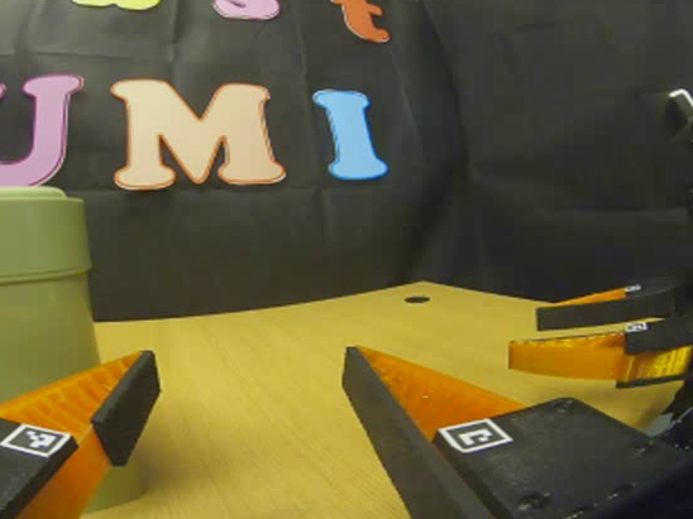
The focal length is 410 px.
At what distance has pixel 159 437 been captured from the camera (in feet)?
1.057

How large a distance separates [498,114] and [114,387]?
1.051m

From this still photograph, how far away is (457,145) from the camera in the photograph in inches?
40.20

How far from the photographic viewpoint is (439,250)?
1.024 metres

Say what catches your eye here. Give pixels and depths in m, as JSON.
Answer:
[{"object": "wooden worktop", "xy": [275, 450], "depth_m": 0.325}]

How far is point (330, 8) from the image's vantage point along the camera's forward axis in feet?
3.089

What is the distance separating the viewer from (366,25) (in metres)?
0.983

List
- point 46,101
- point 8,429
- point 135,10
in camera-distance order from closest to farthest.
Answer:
1. point 8,429
2. point 46,101
3. point 135,10

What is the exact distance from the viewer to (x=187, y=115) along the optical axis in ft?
2.335

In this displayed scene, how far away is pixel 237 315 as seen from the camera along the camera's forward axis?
79.5cm

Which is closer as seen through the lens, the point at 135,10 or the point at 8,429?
the point at 8,429

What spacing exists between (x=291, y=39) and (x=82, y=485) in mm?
1070

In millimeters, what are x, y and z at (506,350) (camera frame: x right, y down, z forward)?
(240, 156, 545)

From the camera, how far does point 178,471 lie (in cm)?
27.1

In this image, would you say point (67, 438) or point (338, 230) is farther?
point (338, 230)

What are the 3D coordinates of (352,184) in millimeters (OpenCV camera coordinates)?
(16, -193, 909)

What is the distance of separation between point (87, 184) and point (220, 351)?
0.425 m

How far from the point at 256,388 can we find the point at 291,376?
54 mm
